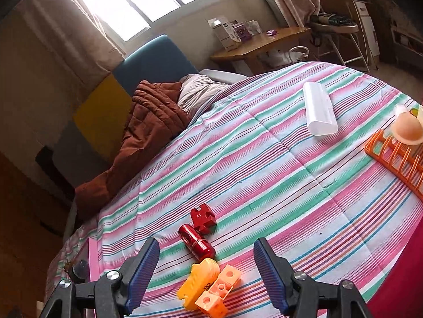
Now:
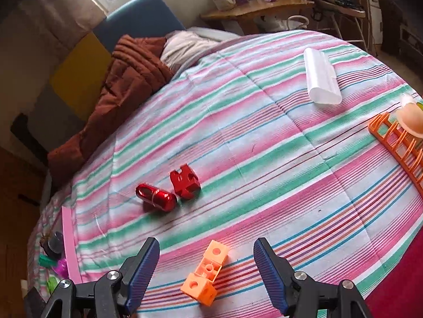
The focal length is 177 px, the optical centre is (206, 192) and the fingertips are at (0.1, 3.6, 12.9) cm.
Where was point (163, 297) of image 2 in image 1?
out of view
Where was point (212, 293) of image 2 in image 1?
[222, 310]
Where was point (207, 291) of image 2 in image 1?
[217, 306]
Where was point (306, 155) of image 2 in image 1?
[307, 186]
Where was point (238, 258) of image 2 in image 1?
[249, 280]
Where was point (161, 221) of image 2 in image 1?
[182, 253]
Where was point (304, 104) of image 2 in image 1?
[305, 139]
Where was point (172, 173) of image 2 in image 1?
[192, 211]
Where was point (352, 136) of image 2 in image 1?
[349, 161]
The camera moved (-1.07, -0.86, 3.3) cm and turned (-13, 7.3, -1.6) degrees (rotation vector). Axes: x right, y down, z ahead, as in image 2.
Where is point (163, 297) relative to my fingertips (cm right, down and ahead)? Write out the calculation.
Same point in image 1: out of view, so can't triangulate
Estimated depth ≈ 18.7 cm
Right of the camera ≈ -5.4 cm
Down from the camera ≈ 13.0 cm
From the fingertips = (right, down, depth) - fingertips = (-5.4, 13.0, 18.7) - (0.1, 3.6, 12.9) = (-5.5, 9.4, 5.8) cm
Between the fingers? no
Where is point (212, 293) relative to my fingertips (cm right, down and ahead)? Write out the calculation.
Same point in image 1: (222, 310)
Lens distortion: too large to triangulate
Estimated depth ≈ 15.4 cm
Right of the camera ≈ 0.6 cm
Down from the camera ≈ 10.0 cm
From the fingertips = (right, down, depth) - fingertips = (0.6, 10.0, 15.4) - (0.1, 3.6, 12.9) = (0.5, 6.4, 2.5) cm
Between the fingers? no
